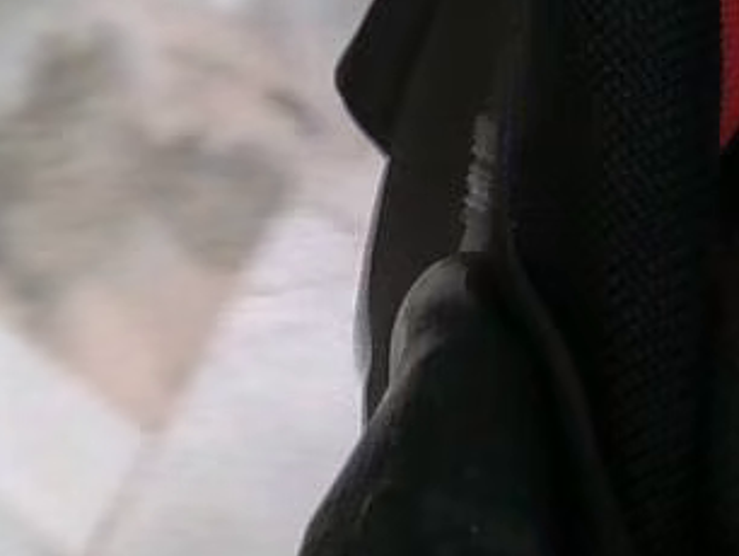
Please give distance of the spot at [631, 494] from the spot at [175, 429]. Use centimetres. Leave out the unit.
71.7

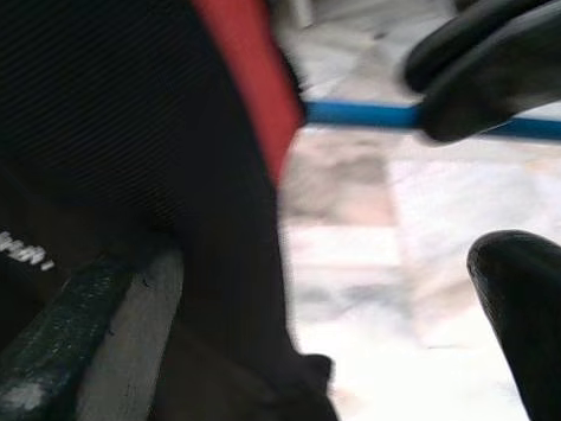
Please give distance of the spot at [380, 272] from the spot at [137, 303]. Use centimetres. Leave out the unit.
89.0

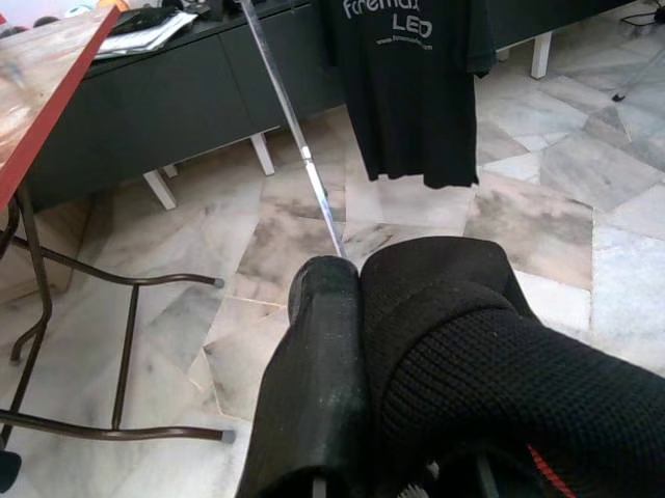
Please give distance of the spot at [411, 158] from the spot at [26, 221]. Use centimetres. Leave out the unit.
89.8

